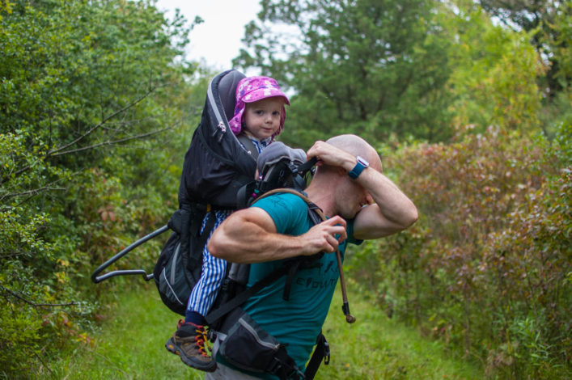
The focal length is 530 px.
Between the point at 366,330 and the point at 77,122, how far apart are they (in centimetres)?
517

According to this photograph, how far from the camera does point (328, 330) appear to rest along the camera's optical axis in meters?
7.36

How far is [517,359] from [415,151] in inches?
176

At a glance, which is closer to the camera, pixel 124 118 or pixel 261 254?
pixel 261 254

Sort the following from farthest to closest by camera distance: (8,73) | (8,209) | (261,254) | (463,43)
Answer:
(463,43)
(8,73)
(8,209)
(261,254)

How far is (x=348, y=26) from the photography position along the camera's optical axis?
71.2 feet

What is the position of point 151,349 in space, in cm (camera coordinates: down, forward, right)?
(185, 612, -155)

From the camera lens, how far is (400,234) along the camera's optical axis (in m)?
8.72

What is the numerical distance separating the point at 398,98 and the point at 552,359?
55.1 ft

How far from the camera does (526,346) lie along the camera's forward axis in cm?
545

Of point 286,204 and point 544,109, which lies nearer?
point 286,204

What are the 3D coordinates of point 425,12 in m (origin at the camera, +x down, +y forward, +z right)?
(-7.23, 21.58, 5.70)

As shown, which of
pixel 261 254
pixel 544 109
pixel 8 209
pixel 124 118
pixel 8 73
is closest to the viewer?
pixel 261 254

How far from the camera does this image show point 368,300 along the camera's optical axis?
1138cm

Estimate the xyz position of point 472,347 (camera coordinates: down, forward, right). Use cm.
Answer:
(206, 693, 245)

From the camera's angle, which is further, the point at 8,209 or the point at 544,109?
the point at 544,109

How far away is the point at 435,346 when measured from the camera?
24.4ft

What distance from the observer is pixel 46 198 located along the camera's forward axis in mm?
5559

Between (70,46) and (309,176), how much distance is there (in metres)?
3.45

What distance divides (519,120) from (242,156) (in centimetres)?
1229

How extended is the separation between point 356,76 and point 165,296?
1898 cm

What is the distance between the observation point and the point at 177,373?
5391mm

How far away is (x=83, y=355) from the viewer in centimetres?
535
